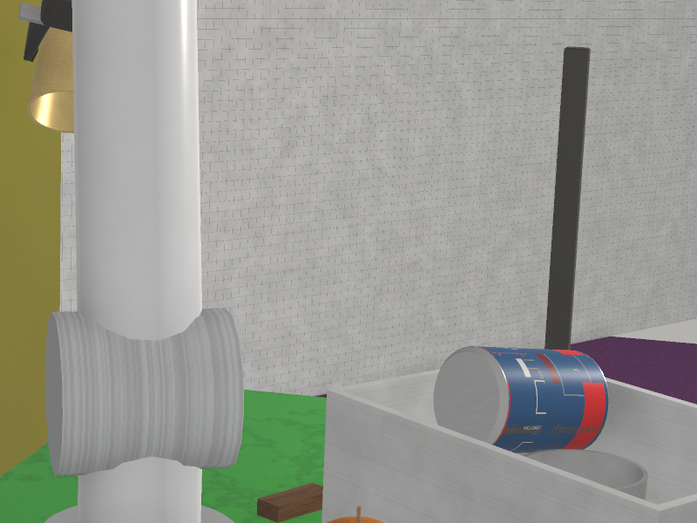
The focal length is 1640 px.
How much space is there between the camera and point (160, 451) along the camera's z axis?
3.460ft

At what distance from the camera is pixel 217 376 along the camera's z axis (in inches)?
41.35

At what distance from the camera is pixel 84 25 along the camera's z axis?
1.065m

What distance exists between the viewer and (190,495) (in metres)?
1.083

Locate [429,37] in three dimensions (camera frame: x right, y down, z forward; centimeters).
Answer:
(24.5, -67.2, 493.8)

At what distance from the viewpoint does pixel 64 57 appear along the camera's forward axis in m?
1.413

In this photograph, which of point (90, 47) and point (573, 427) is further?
point (573, 427)

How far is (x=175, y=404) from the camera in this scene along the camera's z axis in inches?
41.04

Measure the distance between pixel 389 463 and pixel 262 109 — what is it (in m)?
3.491

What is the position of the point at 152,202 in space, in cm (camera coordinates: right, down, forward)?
(-12.6, -3.8, 105.2)

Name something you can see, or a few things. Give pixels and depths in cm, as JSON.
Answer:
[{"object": "block", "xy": [291, 503], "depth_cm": 124.0}]

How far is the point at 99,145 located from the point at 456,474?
0.313m

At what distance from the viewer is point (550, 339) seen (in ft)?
13.867

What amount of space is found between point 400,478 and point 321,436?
35.5 centimetres

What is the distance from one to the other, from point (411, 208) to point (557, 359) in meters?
3.857

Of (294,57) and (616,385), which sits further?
(294,57)

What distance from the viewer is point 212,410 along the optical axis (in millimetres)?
1049

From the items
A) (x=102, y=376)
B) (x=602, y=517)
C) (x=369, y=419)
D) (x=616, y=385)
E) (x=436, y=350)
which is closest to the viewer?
(x=602, y=517)
